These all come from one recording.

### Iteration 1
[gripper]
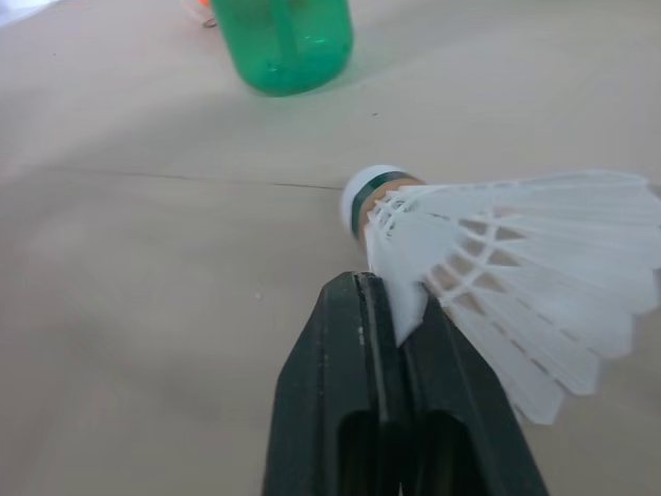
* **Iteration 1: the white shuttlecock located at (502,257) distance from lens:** 11.6 cm
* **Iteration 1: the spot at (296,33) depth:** 19.7 cm

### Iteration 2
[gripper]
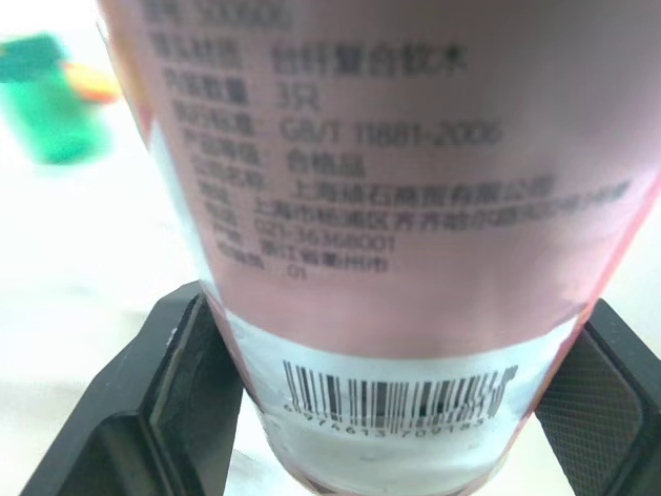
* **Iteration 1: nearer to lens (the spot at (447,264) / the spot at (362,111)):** The spot at (447,264)

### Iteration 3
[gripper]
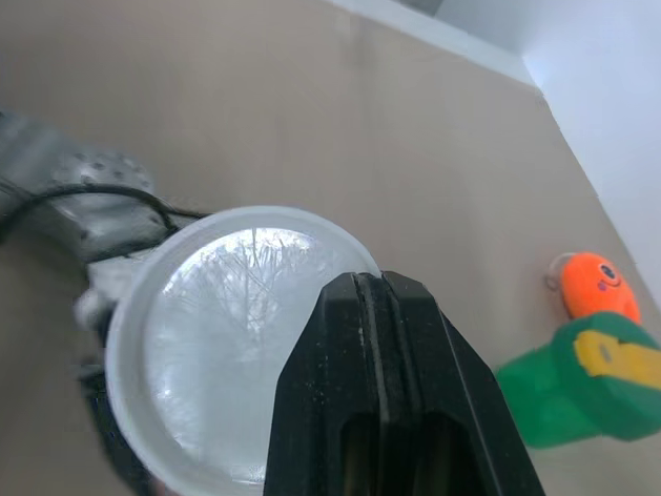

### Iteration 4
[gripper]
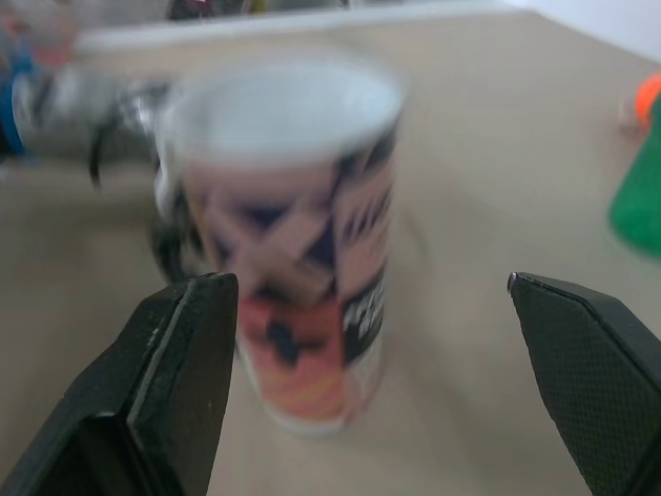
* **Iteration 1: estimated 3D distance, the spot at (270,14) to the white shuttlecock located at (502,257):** 15.6 cm
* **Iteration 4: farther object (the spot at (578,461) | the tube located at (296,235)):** The tube located at (296,235)
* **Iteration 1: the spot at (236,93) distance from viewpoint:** 23.4 cm
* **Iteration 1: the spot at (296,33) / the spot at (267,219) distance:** 10.5 cm
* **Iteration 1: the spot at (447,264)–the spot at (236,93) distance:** 17.5 cm
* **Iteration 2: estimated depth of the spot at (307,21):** 3.3 cm
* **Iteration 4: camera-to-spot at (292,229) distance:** 11.2 cm
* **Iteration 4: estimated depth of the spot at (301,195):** 10.5 cm
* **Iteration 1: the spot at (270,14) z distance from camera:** 19.0 cm
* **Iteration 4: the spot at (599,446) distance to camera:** 6.8 cm
